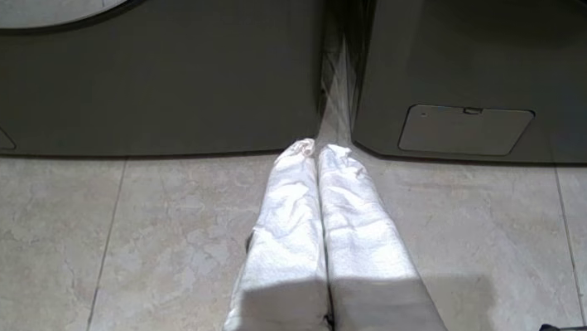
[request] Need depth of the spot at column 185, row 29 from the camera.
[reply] About 63.0 cm from the camera.
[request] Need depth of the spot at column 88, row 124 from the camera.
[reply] About 79.2 cm from the camera.
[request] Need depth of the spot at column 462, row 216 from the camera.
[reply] About 82.5 cm from the camera.
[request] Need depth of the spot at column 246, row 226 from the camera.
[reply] About 81.7 cm from the camera.
